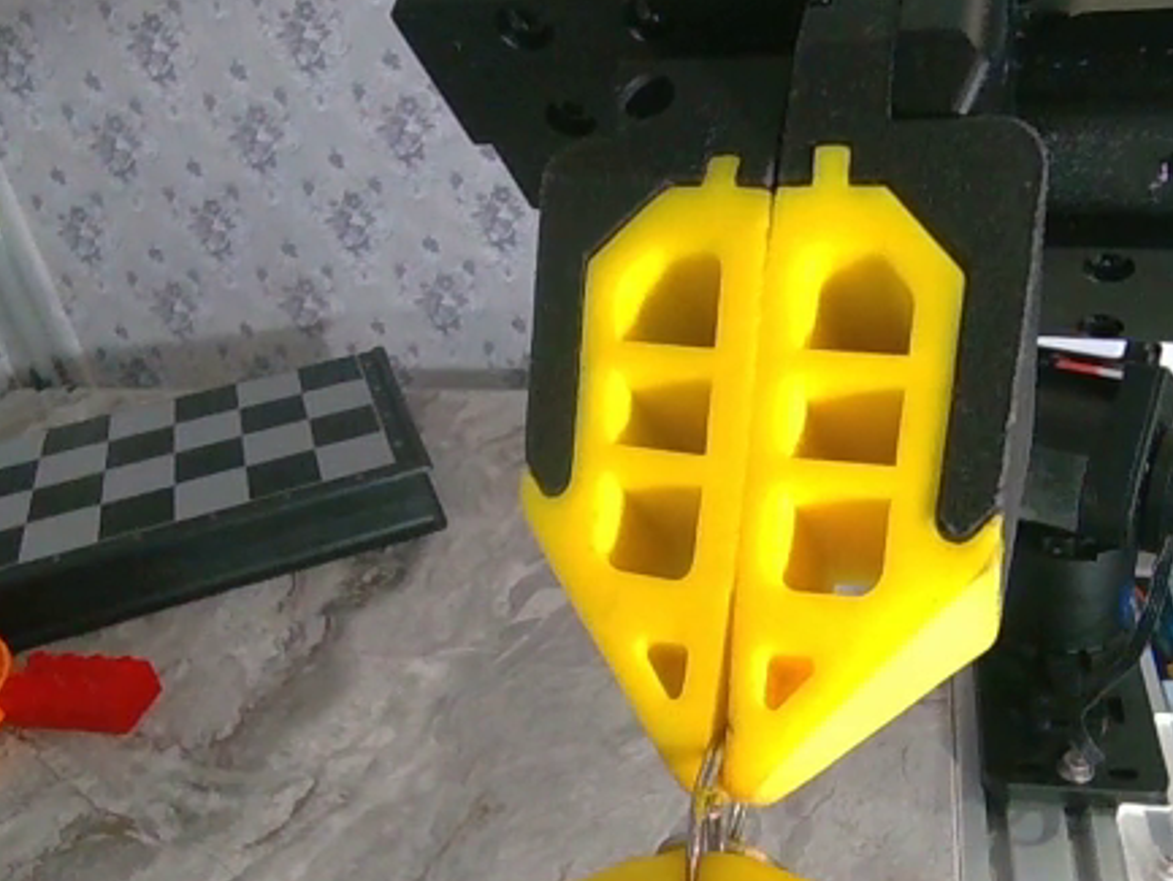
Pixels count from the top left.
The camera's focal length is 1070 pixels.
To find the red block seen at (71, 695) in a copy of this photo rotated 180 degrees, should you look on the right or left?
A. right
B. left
A
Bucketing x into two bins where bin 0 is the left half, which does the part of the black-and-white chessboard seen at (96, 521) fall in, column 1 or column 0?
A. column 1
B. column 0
B
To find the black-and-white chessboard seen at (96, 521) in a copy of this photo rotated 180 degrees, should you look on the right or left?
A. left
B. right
B
